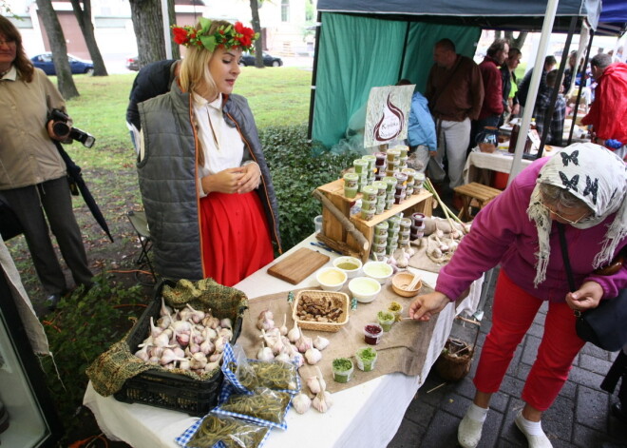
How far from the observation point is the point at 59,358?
7.38 feet

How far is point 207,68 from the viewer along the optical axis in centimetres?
194

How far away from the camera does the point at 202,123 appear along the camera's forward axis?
2070mm

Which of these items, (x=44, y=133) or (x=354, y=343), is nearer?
(x=354, y=343)

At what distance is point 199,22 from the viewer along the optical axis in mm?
1918

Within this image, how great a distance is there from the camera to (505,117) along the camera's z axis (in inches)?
286

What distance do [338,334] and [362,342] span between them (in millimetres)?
118

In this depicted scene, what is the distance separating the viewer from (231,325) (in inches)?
66.2

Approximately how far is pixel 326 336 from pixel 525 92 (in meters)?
7.37

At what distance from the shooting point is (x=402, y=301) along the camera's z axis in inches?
83.9

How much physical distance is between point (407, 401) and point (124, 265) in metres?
3.31

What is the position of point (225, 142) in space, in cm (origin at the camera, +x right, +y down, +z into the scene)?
(-50, -46, 218)

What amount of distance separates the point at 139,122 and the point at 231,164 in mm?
797

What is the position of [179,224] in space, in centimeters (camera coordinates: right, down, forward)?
(-73, 0, 209)

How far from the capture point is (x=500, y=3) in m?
3.87

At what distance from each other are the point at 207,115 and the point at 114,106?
9.80m

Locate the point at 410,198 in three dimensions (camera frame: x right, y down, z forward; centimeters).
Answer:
(69, -18, 275)

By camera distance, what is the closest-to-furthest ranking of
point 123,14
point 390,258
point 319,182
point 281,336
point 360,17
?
1. point 281,336
2. point 390,258
3. point 319,182
4. point 360,17
5. point 123,14

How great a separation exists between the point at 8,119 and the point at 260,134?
16.7 ft

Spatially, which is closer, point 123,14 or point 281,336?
point 281,336

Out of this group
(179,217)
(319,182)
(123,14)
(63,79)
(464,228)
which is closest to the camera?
(179,217)

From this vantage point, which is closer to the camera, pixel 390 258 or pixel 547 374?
pixel 547 374

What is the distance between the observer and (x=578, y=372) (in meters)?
2.89
